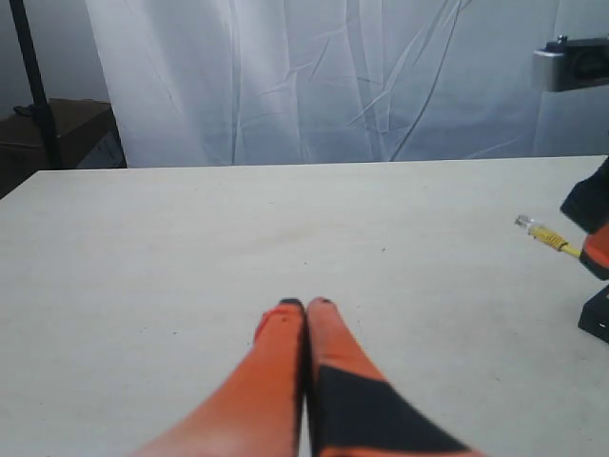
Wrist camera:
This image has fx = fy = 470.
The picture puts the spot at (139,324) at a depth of 40.9 cm.
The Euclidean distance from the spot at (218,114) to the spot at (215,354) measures 51.6 cm.
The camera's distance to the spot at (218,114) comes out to 80.4 cm.
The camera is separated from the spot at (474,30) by 73.8 cm.
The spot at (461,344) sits 37.5 cm from the camera.
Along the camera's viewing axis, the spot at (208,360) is 37.0 cm out.
